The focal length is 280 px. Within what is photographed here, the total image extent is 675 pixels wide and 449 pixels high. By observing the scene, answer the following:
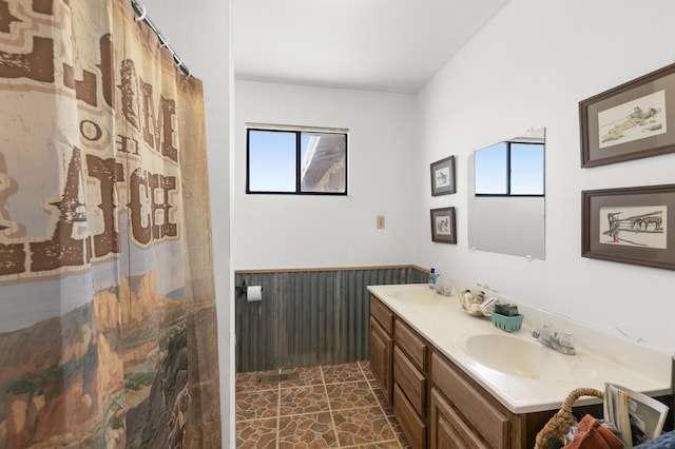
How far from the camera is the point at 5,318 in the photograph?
1.40ft

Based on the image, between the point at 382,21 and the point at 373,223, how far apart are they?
1650 mm

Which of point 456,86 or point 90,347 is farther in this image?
point 456,86

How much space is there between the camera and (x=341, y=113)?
274 centimetres

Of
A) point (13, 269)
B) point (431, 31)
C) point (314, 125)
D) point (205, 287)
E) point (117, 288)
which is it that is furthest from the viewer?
point (314, 125)

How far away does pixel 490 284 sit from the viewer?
1800mm

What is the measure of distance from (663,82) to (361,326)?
2510 mm

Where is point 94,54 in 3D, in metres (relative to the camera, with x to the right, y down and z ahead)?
(-0.51, -0.36, 0.58)

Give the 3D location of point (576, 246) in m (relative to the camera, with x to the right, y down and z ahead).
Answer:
(1.09, 0.10, 1.28)

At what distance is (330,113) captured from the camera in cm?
272

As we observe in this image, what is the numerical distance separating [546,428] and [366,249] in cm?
204

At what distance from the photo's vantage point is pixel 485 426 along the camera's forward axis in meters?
1.00

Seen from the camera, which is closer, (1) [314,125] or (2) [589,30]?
(2) [589,30]

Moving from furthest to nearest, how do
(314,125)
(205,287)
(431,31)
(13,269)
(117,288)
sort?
(314,125), (431,31), (205,287), (117,288), (13,269)

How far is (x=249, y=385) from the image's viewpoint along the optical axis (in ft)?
7.83

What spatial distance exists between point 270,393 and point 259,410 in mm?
205

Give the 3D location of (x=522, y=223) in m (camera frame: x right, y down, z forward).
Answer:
(1.05, 0.00, 1.58)

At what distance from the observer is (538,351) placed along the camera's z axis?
126cm

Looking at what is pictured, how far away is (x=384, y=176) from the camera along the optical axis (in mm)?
2824

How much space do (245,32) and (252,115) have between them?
2.46 feet

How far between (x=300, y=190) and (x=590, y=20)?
2173 millimetres

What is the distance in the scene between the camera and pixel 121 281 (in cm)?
72

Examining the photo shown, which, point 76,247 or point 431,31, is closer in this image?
point 76,247
